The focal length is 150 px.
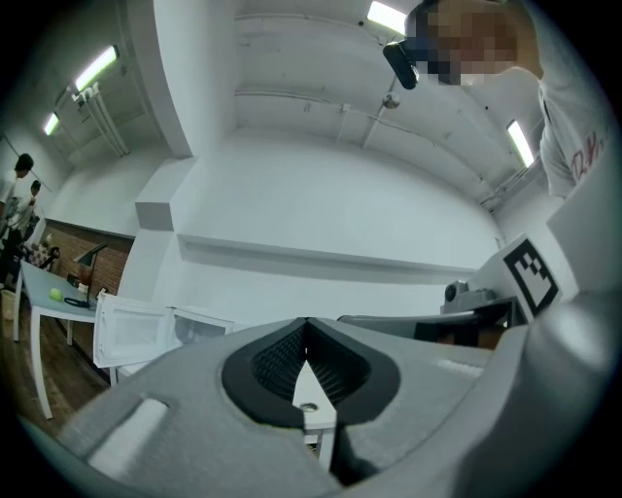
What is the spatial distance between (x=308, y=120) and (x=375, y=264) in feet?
6.123

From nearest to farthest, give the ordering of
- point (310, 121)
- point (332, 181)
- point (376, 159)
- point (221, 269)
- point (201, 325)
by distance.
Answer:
point (201, 325)
point (221, 269)
point (332, 181)
point (310, 121)
point (376, 159)

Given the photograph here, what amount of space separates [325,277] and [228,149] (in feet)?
5.419

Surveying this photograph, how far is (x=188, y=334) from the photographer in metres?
0.643

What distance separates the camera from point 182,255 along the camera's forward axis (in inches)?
36.75

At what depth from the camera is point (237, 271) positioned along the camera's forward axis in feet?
3.250

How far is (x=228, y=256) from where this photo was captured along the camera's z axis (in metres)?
1.026

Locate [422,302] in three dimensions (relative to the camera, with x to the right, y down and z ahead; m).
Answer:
(1.056, 0.520, 1.103)

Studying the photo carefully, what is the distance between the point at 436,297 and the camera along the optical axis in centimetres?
114.8

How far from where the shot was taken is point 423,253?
1126 mm

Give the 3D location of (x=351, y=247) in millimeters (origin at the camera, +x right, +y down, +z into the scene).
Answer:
(311, 5, 1024)

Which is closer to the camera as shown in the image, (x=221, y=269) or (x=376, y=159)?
(x=221, y=269)

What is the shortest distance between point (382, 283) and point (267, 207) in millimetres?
1104

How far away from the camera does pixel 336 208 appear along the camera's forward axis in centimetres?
116.2

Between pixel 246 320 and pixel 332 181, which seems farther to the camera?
pixel 332 181

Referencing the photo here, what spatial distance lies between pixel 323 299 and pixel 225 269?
28.97 inches

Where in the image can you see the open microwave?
[160,335]

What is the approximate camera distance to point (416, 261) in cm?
107.6
